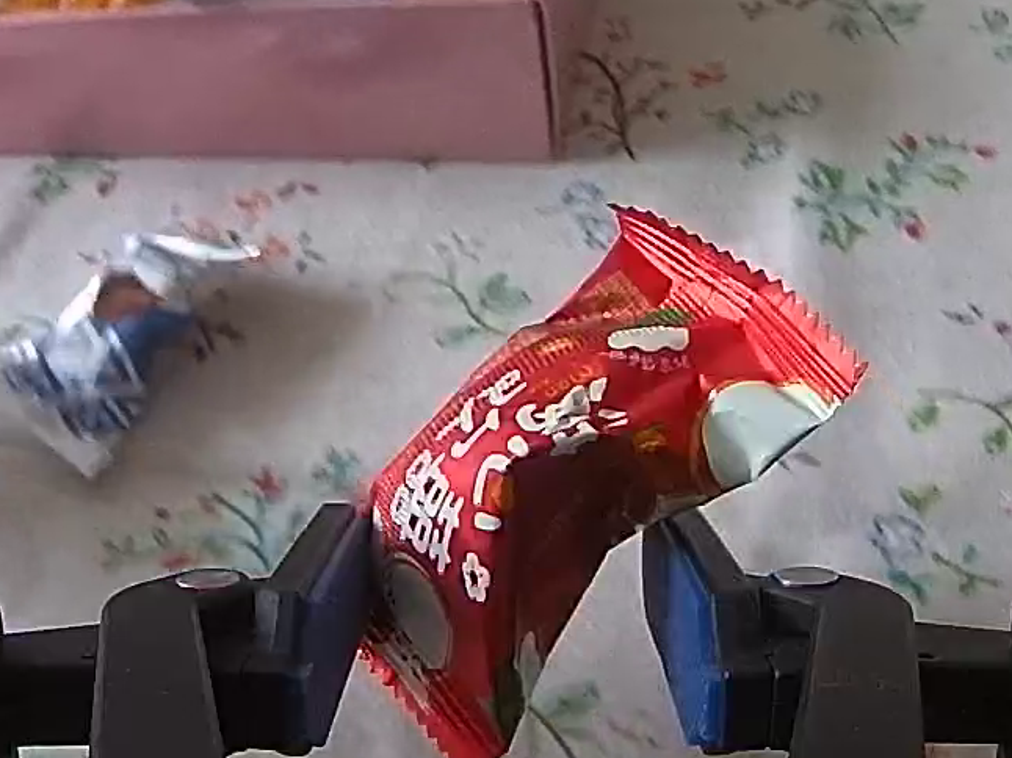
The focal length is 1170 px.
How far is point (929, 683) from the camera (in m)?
0.08
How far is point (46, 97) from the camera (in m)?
0.29
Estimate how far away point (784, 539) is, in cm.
19.2
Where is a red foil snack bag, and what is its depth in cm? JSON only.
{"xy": [685, 370], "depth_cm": 12.6}
